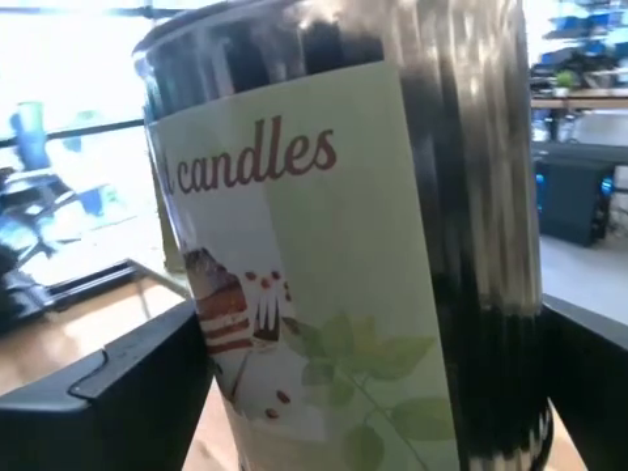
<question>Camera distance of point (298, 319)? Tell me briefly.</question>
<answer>Around 6.8 cm.</answer>
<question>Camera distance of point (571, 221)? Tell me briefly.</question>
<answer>Around 257.6 cm.</answer>
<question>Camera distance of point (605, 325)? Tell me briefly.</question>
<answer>Around 8.0 cm.</answer>
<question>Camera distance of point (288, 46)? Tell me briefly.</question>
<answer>Around 5.8 cm.</answer>
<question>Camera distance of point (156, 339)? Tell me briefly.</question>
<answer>Around 7.8 cm.</answer>
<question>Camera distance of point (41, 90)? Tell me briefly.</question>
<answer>Around 310.3 cm.</answer>
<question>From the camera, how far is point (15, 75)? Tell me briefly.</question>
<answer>Roughly 301.4 cm.</answer>
